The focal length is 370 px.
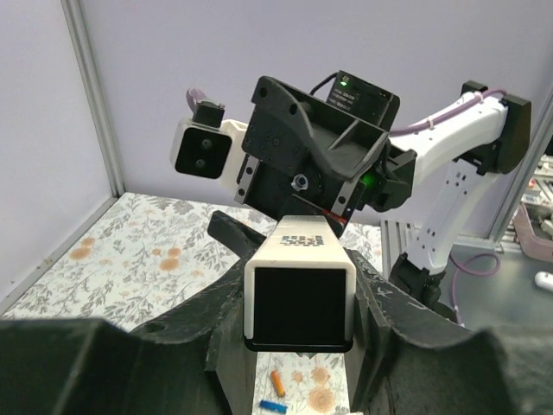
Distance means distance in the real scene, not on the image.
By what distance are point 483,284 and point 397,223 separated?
10.35 inches

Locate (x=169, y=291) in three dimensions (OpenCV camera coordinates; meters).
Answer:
(-0.214, 0.171, 0.774)

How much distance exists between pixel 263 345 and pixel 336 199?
0.194m

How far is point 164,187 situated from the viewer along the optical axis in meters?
1.069

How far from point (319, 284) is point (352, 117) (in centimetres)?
17.9

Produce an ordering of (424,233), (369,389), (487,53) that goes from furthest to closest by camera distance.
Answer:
1. (487,53)
2. (424,233)
3. (369,389)

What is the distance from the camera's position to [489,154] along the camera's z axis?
1.661ft

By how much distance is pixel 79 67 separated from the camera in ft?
2.911

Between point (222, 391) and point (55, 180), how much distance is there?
3.043 ft

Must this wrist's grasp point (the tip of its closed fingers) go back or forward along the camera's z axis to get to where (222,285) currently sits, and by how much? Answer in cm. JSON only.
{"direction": "back", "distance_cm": 4.4}

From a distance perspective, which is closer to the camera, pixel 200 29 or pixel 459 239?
pixel 200 29

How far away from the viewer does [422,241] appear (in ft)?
2.016

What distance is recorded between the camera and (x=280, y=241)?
0.416 ft

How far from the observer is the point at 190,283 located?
0.792 meters

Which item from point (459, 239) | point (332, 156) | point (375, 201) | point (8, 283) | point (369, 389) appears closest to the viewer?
point (369, 389)

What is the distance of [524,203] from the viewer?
993 mm

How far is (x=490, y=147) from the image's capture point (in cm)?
50.2

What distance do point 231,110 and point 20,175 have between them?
44.4 centimetres

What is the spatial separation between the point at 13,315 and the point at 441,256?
30.75 inches

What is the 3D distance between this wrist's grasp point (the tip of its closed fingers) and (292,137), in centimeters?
14.5

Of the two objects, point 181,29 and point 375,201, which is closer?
point 375,201

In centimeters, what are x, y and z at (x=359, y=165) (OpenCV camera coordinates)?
(4.7, -2.3, 20.6)

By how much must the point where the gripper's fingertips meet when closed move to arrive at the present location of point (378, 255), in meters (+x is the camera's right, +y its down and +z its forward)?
(0.234, 0.095, 0.721)

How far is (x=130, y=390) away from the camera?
44 mm

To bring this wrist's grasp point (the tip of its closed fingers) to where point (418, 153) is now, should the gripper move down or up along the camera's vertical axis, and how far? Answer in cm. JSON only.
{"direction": "up", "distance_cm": 8.1}

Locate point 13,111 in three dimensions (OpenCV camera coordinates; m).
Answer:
(-0.484, -0.178, 0.733)

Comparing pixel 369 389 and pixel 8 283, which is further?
pixel 8 283
